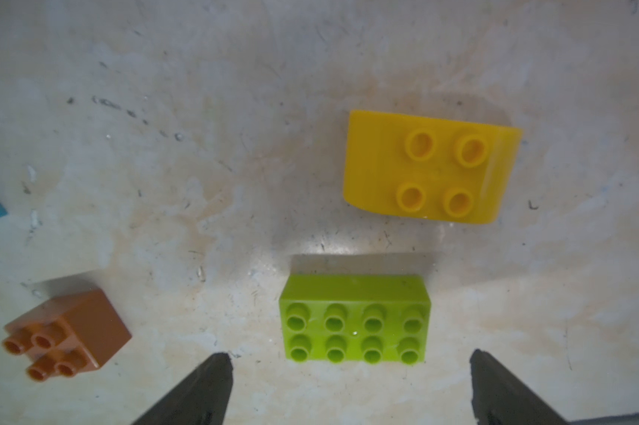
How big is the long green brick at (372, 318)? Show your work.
True size ≈ 5.9 cm
Edge pixels: (281, 318), (428, 319)
Size in pixels = √((428 - 281)² + (319 - 318)²) = 147 px
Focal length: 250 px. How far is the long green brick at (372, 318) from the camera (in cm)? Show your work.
Distance = focal length × true size / size in pixels = 250 × 5.9 / 147 = 10.0 cm
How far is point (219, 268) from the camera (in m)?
0.119
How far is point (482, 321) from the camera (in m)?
0.123
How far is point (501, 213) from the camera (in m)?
0.104
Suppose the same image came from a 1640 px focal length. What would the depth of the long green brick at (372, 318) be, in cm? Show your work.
Distance = focal length × true size / size in pixels = 1640 × 5.9 / 147 = 65.8 cm
